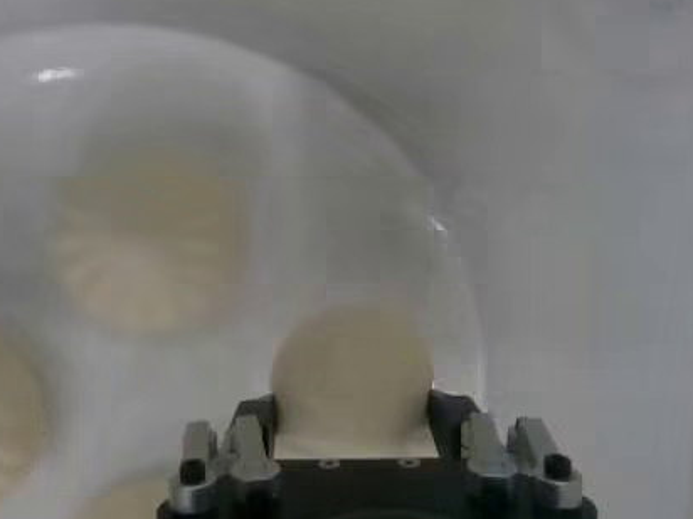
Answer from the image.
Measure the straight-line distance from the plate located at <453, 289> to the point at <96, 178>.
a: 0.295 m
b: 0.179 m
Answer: b
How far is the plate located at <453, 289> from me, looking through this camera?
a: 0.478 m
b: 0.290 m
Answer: b
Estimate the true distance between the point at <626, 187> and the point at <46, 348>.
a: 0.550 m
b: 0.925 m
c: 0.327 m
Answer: c
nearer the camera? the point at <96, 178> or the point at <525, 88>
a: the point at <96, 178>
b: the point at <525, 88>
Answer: a
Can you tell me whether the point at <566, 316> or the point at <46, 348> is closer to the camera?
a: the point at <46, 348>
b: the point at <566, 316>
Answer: a
